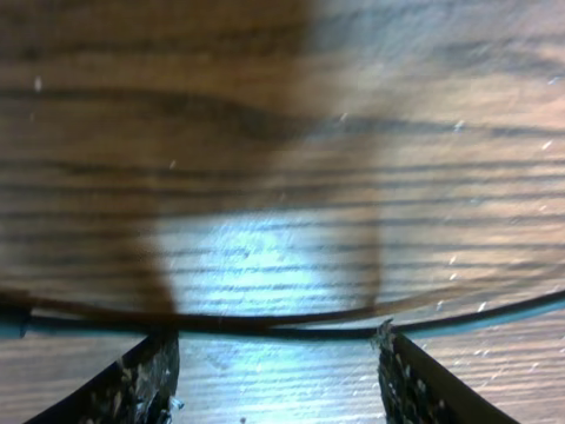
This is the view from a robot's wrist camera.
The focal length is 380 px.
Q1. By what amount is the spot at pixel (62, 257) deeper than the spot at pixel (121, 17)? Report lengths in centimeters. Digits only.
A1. 2.2

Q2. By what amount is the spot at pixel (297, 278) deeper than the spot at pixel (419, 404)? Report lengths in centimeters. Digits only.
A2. 2.4

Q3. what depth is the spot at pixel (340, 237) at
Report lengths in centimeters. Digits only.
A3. 8.8

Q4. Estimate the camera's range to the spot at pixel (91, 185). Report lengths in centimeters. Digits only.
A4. 7.6

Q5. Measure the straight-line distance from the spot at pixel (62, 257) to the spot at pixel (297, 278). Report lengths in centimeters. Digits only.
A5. 5.3

